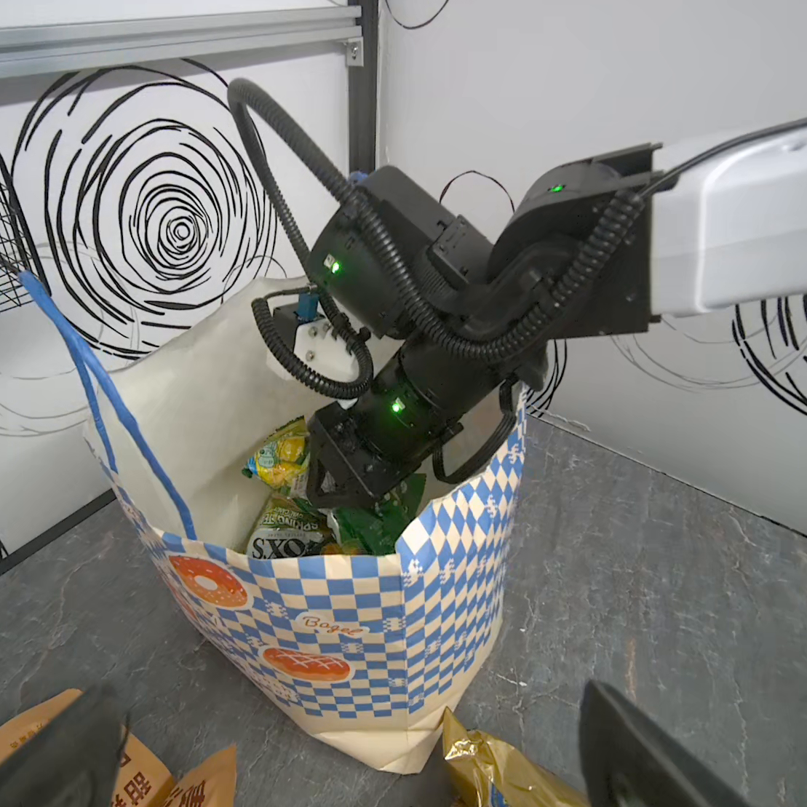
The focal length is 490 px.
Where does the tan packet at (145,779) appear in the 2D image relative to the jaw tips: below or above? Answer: below
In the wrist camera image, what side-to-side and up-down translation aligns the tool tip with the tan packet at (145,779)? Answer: left 152 millimetres and down 295 millimetres
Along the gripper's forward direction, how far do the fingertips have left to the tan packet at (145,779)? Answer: 154 millimetres
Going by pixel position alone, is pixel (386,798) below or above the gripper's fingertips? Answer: below
